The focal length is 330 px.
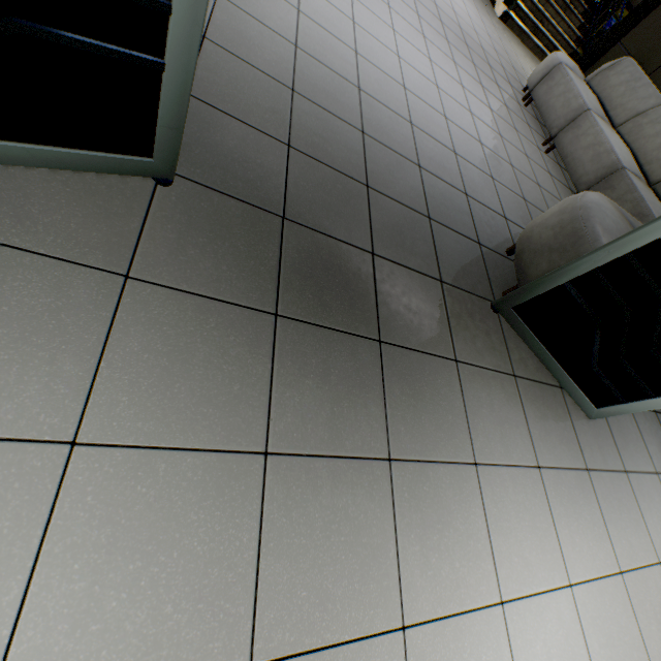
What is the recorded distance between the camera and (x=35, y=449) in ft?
2.55

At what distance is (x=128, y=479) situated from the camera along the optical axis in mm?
845

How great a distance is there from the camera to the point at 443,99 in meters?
3.23

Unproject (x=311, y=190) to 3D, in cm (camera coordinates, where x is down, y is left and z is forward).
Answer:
(-70, 10, 166)

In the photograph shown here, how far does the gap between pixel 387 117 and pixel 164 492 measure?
2685 mm

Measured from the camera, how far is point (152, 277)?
1.08 m

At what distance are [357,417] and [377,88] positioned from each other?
2.56m

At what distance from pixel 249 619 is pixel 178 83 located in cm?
148

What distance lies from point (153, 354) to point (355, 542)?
88cm

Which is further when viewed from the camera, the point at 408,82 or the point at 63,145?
the point at 408,82

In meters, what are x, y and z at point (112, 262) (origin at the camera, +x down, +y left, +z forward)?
(-0.21, 0.68, 1.03)

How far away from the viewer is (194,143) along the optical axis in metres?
1.39

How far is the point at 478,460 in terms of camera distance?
60.0 inches

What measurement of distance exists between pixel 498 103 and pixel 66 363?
211 inches

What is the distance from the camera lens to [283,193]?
155 cm

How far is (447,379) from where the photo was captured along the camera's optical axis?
5.36ft

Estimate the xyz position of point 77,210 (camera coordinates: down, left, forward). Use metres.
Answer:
(-0.38, 0.80, 1.04)

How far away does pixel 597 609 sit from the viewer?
5.05ft

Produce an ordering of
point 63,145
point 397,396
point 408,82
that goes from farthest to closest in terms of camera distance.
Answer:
point 408,82 → point 397,396 → point 63,145

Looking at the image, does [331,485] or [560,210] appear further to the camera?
[560,210]

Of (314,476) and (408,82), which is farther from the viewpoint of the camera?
(408,82)

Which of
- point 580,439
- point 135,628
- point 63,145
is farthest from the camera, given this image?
point 580,439

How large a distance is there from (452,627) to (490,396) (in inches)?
39.7
